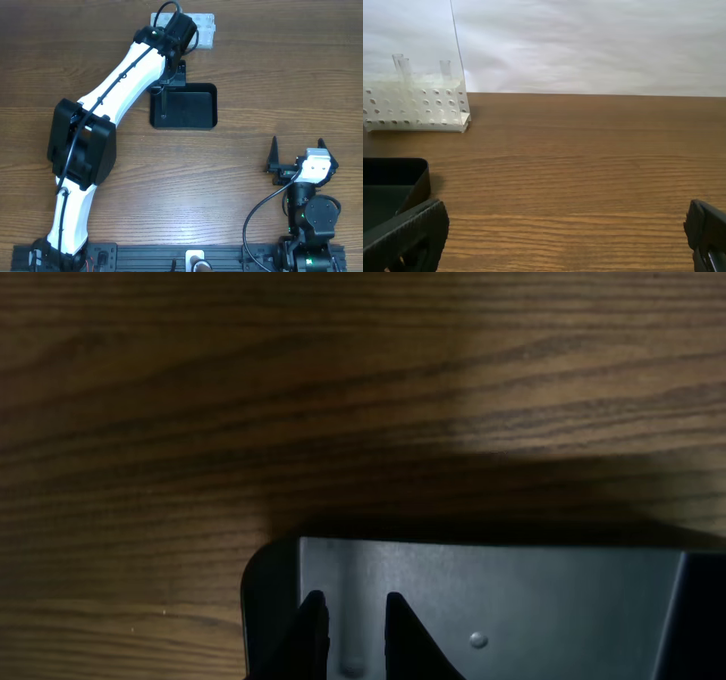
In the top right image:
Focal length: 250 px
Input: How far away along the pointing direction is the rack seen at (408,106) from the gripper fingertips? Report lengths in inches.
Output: around 12.7 in
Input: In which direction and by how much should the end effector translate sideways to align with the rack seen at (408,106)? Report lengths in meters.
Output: 0.278 m to the left
